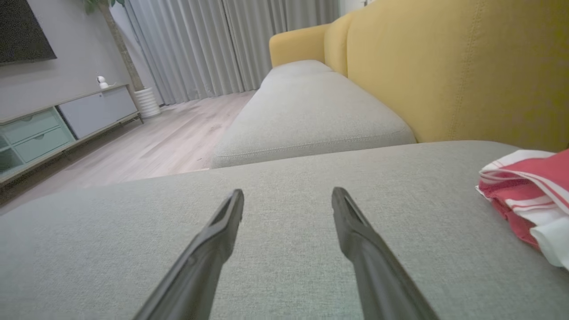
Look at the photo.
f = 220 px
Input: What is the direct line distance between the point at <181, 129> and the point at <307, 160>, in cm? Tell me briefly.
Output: I get 210.6 centimetres.
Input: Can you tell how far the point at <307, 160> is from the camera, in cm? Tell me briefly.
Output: I'd say 39.5 centimetres.
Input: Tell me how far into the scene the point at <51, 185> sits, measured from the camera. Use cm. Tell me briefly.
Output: 151.9 centimetres or so.
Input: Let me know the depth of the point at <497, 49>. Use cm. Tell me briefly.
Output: The camera is 37.2 centimetres from the point at <497, 49>.
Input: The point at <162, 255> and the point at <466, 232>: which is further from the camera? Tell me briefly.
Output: Farther: the point at <162, 255>
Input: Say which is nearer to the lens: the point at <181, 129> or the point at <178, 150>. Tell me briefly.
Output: The nearer one is the point at <178, 150>.
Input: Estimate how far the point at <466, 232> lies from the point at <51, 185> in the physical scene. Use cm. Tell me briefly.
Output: 228.3 centimetres or so.
